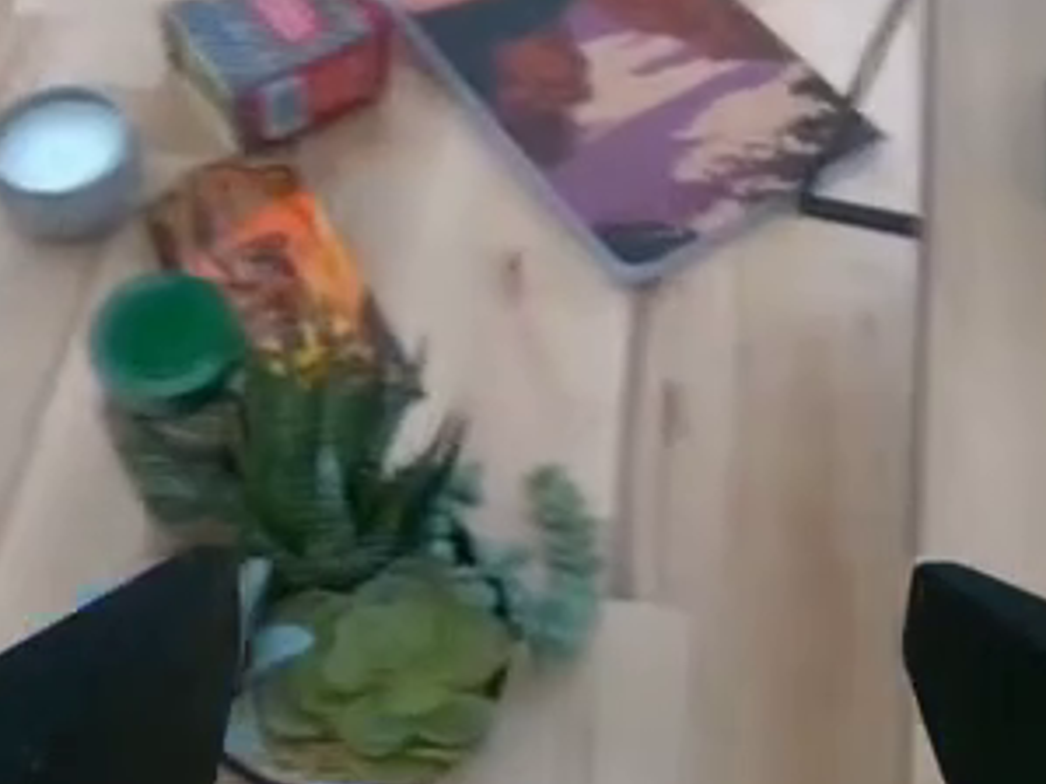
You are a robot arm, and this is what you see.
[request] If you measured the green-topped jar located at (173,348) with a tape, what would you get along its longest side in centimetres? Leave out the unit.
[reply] 8.0
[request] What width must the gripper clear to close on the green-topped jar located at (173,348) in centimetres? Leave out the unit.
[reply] 3.9
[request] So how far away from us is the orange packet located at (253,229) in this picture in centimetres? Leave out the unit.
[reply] 45.8
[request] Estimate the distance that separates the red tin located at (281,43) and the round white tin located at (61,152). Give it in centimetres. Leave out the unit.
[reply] 10.2
